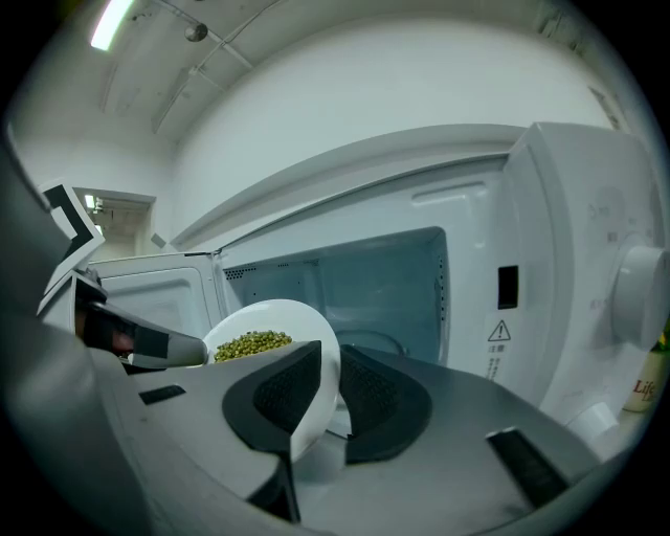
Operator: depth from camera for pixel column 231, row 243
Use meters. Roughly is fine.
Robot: 0.19 m
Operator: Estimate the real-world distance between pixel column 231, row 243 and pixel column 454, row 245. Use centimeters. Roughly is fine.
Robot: 24 cm
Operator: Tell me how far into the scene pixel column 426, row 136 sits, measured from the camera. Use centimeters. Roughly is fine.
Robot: 54 cm
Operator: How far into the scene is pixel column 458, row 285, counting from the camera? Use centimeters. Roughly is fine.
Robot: 7 cm
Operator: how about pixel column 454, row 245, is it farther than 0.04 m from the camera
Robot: yes
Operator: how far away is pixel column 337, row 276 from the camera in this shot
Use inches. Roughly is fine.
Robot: 17 in
